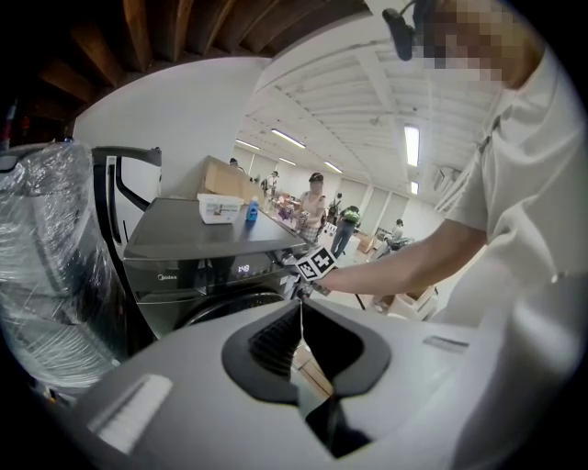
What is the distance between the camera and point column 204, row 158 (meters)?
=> 1.22
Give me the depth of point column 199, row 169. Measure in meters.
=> 1.24
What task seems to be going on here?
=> Someone seems to be operating or handling a front-loading washing machine using hand-held grippers.
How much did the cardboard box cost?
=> The photo can't show what the cardboard box cost.
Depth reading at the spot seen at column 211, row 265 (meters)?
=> 0.31
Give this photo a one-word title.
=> Laundry
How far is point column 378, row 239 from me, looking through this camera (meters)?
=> 4.29
